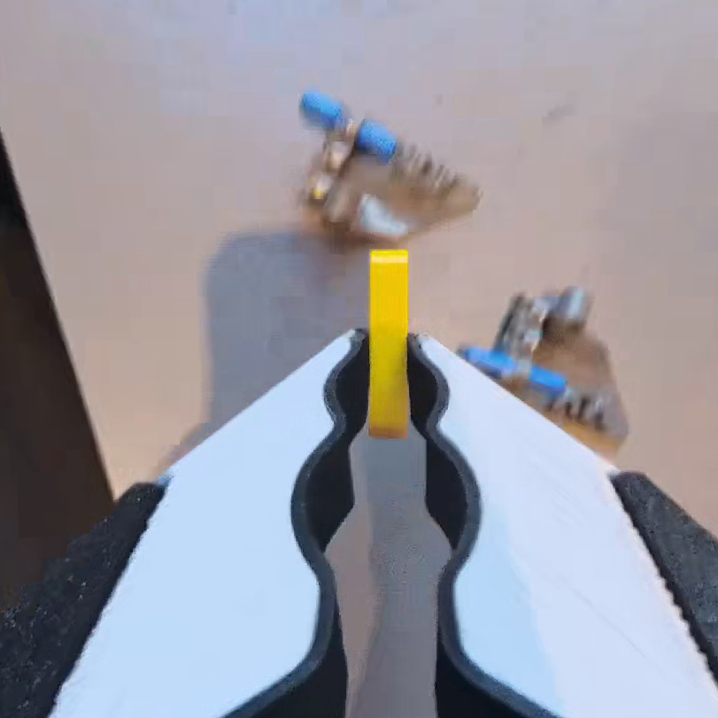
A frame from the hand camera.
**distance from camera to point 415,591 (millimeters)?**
176 mm

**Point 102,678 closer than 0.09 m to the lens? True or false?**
true

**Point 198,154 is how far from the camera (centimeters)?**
19 cm

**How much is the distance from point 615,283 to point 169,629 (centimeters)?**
15 cm

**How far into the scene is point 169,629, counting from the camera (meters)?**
0.07 m

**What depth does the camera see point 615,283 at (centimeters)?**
18 cm

